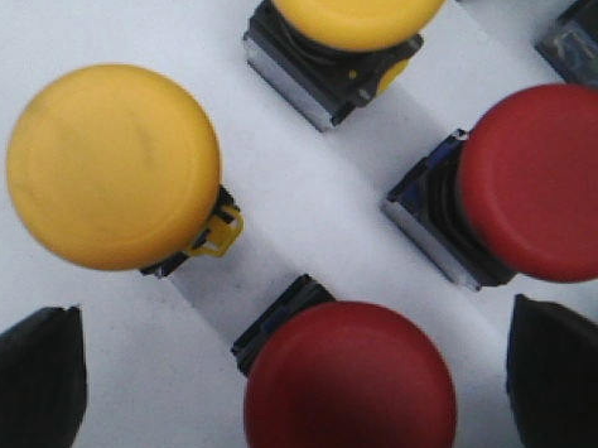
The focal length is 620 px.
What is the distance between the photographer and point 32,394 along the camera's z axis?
0.276 ft

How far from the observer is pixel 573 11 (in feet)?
0.580

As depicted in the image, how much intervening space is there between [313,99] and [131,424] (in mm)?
105

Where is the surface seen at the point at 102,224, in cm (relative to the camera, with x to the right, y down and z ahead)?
(-3.5, 0.0, 11.0)

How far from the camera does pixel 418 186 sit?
165 mm

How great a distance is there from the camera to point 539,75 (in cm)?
19.6

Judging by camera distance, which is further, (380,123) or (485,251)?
(380,123)

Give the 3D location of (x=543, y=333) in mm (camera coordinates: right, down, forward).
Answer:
(37, 17, 96)

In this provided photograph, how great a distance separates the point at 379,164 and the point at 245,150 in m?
0.041

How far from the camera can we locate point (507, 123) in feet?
0.383

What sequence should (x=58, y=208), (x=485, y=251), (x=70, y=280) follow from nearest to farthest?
(x=58, y=208), (x=485, y=251), (x=70, y=280)

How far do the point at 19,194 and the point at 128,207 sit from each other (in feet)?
0.062

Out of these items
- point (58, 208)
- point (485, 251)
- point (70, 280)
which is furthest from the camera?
point (70, 280)

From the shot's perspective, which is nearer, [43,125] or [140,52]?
[43,125]

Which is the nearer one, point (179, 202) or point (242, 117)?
point (179, 202)

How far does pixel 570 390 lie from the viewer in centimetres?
8.8

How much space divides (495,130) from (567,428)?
5.4 centimetres

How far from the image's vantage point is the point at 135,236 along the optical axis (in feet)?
0.361

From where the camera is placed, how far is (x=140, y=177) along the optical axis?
4.35 inches

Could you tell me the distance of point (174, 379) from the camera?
0.594 ft

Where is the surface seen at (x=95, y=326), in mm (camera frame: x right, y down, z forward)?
(-59, 29, 180)

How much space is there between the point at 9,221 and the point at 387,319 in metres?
0.122
